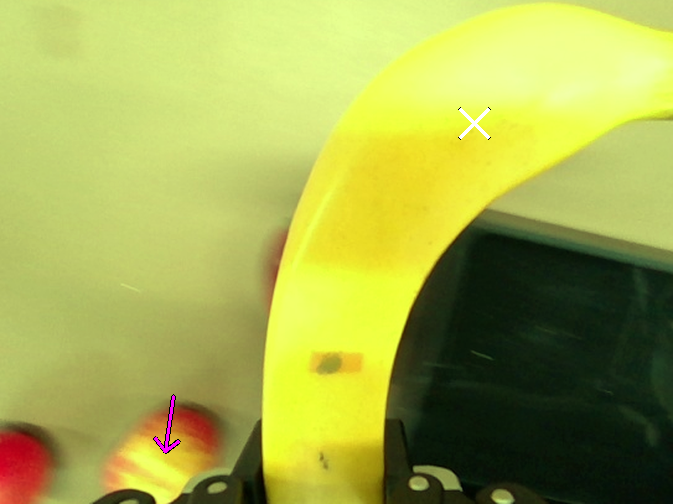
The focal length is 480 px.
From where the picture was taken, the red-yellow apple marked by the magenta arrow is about 33.1 cm away.
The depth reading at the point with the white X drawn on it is 9.4 cm.
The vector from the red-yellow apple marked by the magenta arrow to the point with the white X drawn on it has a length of 32.2 cm.
